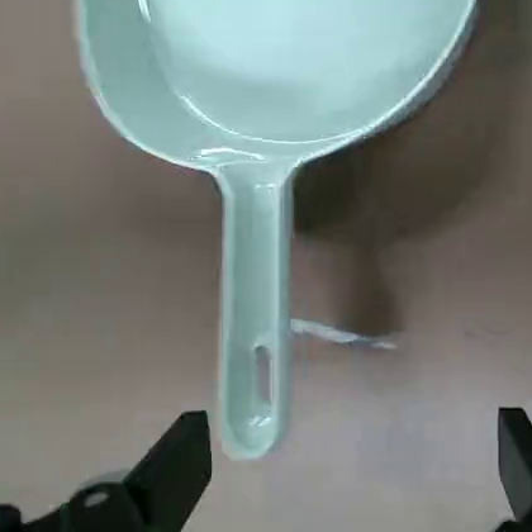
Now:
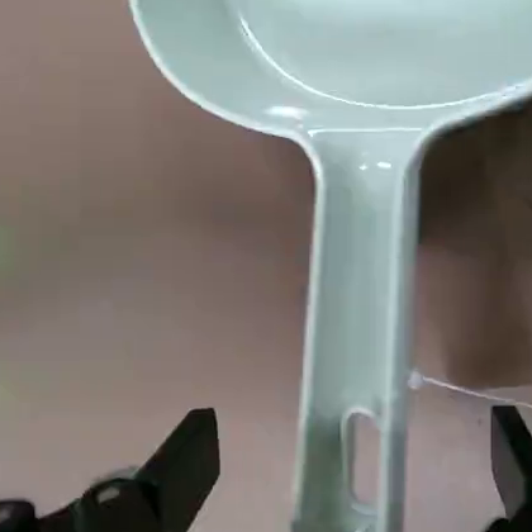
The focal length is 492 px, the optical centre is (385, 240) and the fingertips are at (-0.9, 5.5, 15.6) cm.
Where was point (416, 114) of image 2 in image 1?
[298, 147]
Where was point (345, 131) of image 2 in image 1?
[245, 162]
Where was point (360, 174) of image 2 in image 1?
[254, 192]
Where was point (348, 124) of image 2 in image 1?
[248, 157]
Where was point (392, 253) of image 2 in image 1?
[275, 246]
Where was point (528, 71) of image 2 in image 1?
[364, 119]
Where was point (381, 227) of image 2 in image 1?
[268, 228]
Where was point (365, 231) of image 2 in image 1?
[258, 231]
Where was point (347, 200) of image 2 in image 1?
[246, 211]
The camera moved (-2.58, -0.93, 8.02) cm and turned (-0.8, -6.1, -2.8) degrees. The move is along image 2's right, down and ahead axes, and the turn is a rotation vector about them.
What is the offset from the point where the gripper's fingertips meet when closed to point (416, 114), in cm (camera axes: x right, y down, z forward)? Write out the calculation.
Same point in image 1: (298, 147)
Lens distortion: small
Without the rotation = (298, 147) rotated by (0.8, 6.1, 2.8) degrees = (356, 138)
Shift in x = 356 - 416 = -60 px
Pixels from centre = 356 - 385 = -29 px
Depth = (focal length × move right - pixels from centre × move ahead) / shift = (492 × (-2.58) - (-29) × 8.02) / (-60) = (-1269.36 - (-232.58)) / (-60) = -1036.78 / (-60) = 17.3 cm
Right of the camera = (x - centre x) × depth / focal length = (416 - 385) × 17.3 / 492 = 1.1 cm
Down from the camera = (y - centre y) × depth / focal length = (114 - 240) × 17.3 / 492 = -4.4 cm
Offset = (right, down, depth) - fingertips = (1.1, -4.4, 17.3) - (-0.9, 5.5, 15.6) = (2.0, -9.9, 1.7) cm
If I closed now, would that point be between the fingertips? no
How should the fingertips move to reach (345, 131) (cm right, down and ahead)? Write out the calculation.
Same point in image 1: (245, 162)
Lens distortion: small
Without the rotation = (245, 162) rotated by (0.8, 6.1, 2.8) degrees = (304, 152)
Shift in x = 304 - 345 = -41 px
Pixels from centre = 304 - 385 = -81 px
Depth = (focal length × move right - pixels from centre × move ahead) / shift = (492 × (-2.58) - (-81) × 8.02) / (-41) = (-1269.36 - (-649.62)) / (-41) = -619.74 / (-41) = 15.1 cm
Right of the camera = (x - centre x) × depth / focal length = (345 - 385) × 15.1 / 492 = -1.2 cm
Down from the camera = (y - centre y) × depth / focal length = (131 - 240) × 15.1 / 492 = -3.3 cm
Offset = (right, down, depth) - fingertips = (-1.2, -3.3, 15.1) - (-0.9, 5.5, 15.6) = (-0.3, -8.8, -0.5) cm
If I closed now, would that point be between the fingertips? no
